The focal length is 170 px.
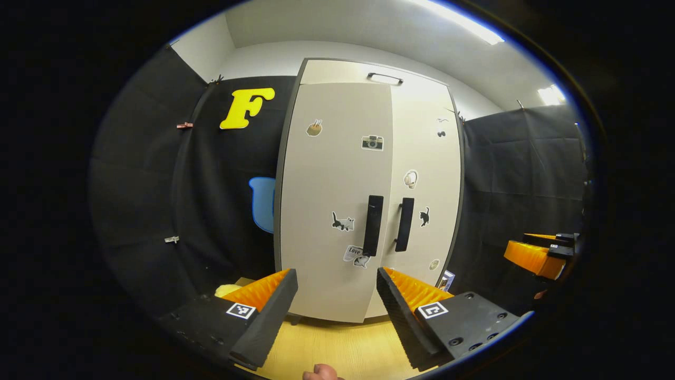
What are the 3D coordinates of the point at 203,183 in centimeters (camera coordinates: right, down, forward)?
(-71.0, -5.1, 69.3)

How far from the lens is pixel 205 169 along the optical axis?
2.274 feet

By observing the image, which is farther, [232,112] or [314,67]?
[232,112]

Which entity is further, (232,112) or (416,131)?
(232,112)

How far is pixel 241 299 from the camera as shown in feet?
0.25

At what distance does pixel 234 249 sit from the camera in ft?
2.47

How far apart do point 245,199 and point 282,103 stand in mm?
646

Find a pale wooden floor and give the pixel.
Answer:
(337, 348)

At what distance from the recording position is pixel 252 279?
0.78 meters

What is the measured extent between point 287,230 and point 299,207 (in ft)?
0.23

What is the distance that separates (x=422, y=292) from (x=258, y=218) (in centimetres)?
87.6

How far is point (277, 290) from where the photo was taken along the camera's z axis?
99 mm

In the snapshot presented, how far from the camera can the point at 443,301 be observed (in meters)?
0.07

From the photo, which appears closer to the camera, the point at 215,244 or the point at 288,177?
the point at 288,177

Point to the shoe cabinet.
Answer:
(364, 184)

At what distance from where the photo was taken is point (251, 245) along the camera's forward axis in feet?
2.59

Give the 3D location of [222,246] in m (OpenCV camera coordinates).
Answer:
(-0.635, 0.345, 0.730)

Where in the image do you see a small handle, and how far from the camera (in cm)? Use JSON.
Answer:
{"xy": [385, 75], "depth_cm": 41.3}

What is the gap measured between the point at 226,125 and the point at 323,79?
66.2 cm

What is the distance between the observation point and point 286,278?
121 millimetres
